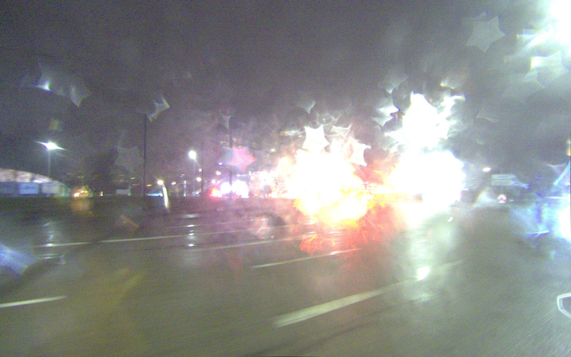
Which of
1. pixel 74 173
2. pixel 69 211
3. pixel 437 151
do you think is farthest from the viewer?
pixel 74 173

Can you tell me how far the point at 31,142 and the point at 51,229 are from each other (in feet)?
264

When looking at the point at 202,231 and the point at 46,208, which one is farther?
the point at 46,208

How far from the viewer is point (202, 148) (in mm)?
47697

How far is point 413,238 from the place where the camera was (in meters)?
8.53

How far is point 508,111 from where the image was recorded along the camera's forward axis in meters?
25.7

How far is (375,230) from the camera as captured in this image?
401 inches

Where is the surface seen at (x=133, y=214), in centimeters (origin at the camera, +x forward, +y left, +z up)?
(1377, 724, -151)

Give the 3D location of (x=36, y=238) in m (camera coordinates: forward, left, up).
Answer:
(7.83, 6.73, -1.49)

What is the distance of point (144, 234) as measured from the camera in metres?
8.62

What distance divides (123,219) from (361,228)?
952 cm

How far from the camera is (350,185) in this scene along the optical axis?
200 feet

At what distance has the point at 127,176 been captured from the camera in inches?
2705

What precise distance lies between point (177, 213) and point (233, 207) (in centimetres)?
379

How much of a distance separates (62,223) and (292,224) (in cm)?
846

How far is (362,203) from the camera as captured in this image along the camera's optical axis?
104 feet

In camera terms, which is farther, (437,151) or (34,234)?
(437,151)

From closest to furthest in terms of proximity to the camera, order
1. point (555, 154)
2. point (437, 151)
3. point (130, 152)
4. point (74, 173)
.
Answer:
point (437, 151)
point (555, 154)
point (74, 173)
point (130, 152)

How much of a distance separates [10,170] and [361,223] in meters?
87.4

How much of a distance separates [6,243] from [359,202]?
2861 centimetres

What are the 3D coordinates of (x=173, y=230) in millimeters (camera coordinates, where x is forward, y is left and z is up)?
(9321, 3628, -1520)

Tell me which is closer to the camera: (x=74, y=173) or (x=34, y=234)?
(x=34, y=234)

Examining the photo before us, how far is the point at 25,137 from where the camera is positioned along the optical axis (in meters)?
67.8
